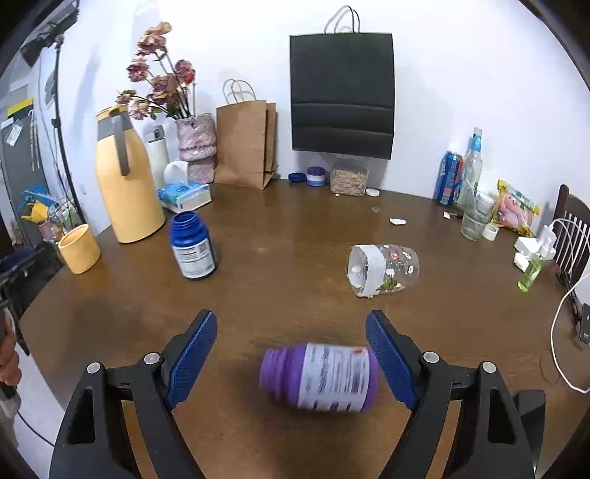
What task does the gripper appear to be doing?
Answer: Reaching to pick up a bottle
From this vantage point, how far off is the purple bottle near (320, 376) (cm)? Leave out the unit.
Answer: 15.8
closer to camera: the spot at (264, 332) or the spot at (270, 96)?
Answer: spot at (264, 332)
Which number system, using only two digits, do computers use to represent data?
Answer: Binary
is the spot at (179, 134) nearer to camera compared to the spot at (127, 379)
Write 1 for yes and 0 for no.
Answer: 0
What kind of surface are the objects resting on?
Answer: They are on a brown tabletop set against a white wall.
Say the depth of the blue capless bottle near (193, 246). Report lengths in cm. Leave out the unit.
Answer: 30.0
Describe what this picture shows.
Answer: A two-fingered gripper with blue pads reaches over a brown table holding bottles, a clear container, paper bags, a vase of flowers and other household items.
